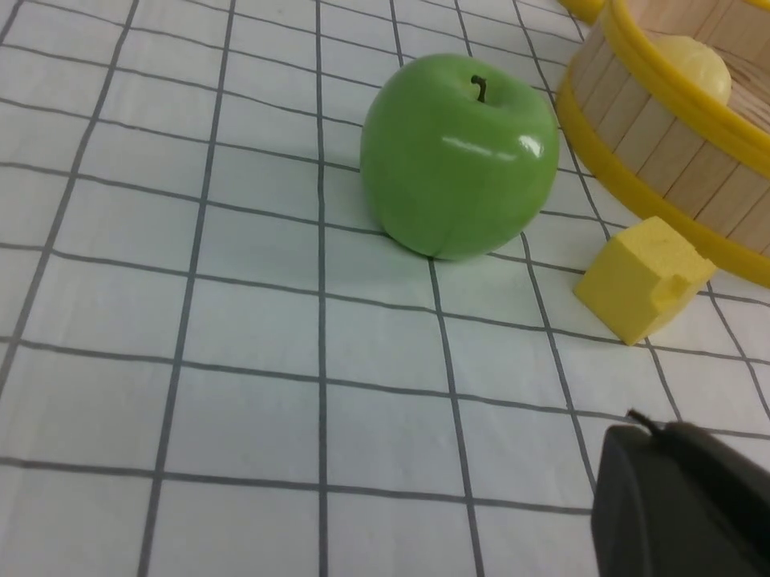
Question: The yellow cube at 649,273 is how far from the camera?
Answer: 28.7 cm

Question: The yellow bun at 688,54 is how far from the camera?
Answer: 37.3 cm

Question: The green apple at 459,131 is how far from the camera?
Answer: 26.3 cm

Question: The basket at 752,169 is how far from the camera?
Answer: 33.1 cm

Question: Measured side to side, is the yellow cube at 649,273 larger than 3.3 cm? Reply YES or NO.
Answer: YES

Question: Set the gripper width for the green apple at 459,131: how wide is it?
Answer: 7.7 cm

